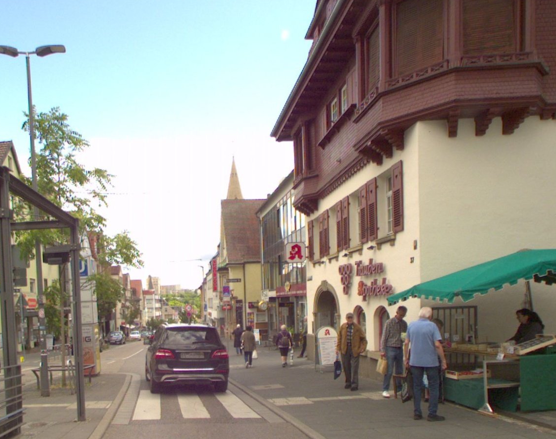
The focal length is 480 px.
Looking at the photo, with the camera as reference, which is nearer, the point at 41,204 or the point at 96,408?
the point at 41,204

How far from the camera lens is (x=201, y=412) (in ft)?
26.9

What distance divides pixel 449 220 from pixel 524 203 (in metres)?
1.57

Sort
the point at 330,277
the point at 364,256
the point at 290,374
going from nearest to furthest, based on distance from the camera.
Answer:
1. the point at 364,256
2. the point at 290,374
3. the point at 330,277

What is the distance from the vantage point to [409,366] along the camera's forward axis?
7.92 m

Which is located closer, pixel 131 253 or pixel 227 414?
pixel 227 414

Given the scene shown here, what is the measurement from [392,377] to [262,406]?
2746 millimetres

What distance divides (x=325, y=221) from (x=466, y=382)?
30.8 feet

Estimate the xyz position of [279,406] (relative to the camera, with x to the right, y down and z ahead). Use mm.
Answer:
(47, 3548, 8930)

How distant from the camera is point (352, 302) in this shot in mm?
14545

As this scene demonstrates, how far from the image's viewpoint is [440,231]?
10.9 metres

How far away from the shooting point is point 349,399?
9.66 m

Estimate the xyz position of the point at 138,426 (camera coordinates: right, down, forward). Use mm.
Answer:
(-2203, 3205, 6908)

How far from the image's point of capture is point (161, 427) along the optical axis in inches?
270

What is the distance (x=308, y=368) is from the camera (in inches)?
634

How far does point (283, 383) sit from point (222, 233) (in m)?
40.3

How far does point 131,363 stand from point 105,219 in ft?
41.4

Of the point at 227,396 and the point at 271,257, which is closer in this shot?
the point at 227,396

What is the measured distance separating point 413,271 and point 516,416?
3.88 meters

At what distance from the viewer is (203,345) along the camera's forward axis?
34.8ft

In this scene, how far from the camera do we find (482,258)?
11.0 meters

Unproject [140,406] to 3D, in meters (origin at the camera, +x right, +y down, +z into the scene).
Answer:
(-2.74, 3.65, 8.80)

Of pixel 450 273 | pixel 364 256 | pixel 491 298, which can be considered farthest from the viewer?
pixel 364 256
